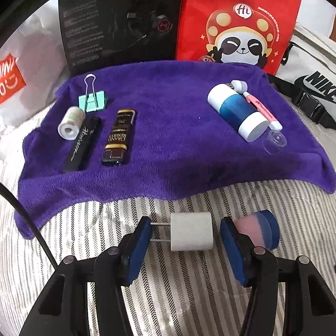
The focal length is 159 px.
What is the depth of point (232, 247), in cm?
8.8
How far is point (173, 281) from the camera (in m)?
0.104
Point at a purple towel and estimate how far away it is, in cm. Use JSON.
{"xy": [176, 139], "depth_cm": 16.2}
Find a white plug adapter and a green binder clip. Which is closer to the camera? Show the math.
White plug adapter: at (191, 235), depth ~ 9.8 cm
Green binder clip: at (94, 99), depth ~ 16.9 cm
Depths: 9.8 < 16.9
Closer: white plug adapter
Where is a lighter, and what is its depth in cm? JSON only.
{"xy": [118, 136], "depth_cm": 14.5}
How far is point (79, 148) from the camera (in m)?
0.133
